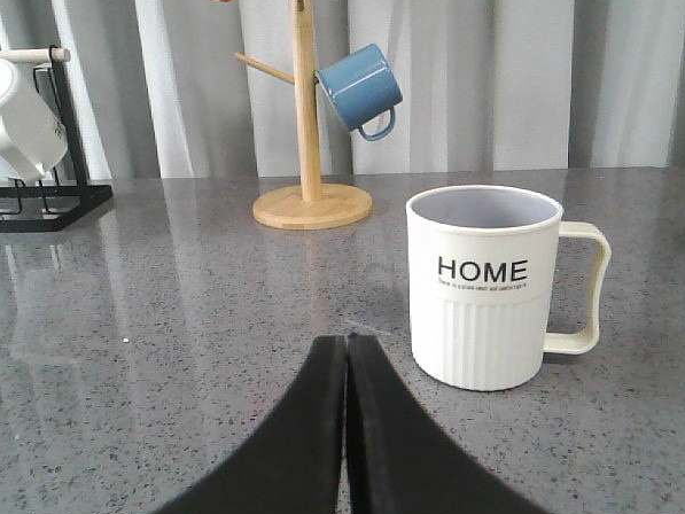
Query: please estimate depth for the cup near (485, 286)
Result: 28.8 cm
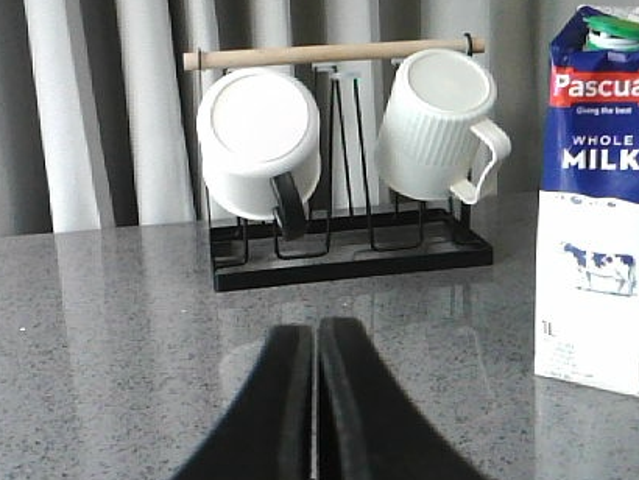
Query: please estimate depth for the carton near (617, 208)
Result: 39.7 cm
